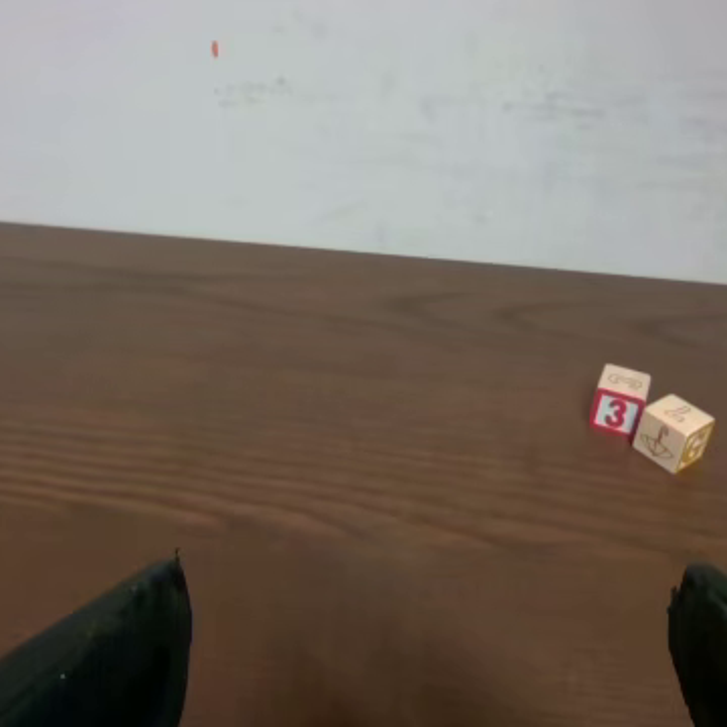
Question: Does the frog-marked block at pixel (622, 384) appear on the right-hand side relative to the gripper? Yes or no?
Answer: yes

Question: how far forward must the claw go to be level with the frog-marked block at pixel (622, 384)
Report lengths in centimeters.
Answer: 28.0

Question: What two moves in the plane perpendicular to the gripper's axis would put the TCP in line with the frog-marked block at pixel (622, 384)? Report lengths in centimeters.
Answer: right: 11.4, down: 11.3

